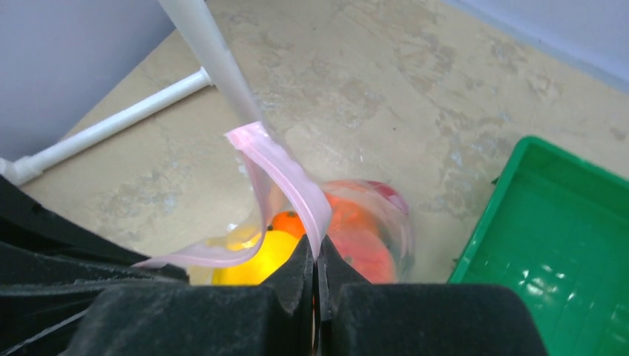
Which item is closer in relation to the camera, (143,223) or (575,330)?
(575,330)

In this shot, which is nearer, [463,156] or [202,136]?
[463,156]

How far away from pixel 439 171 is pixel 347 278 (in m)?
0.416

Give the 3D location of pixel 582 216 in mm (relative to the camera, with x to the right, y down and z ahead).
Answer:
(356, 46, 432)

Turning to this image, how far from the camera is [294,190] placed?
133mm

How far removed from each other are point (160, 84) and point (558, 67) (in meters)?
0.654

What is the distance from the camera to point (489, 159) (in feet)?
1.535

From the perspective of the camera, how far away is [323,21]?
56.5 centimetres

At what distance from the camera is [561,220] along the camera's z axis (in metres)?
0.433

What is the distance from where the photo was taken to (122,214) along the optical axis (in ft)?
1.589

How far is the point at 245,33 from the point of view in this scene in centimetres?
56.9

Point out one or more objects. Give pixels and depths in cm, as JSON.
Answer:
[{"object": "pinkish zipper", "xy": [285, 174], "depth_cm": 13.4}, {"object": "slanted white pipe", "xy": [209, 52], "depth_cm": 23.9}, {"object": "green ribbed tray", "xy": [564, 230], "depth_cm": 42.8}]

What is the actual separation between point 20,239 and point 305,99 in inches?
17.07

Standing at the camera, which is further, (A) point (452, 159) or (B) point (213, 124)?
(B) point (213, 124)

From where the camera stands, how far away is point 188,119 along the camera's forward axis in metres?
0.524

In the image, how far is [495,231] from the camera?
435 mm

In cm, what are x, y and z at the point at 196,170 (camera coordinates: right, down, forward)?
(-19.0, -1.7, 49.6)

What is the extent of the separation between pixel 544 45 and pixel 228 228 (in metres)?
0.581
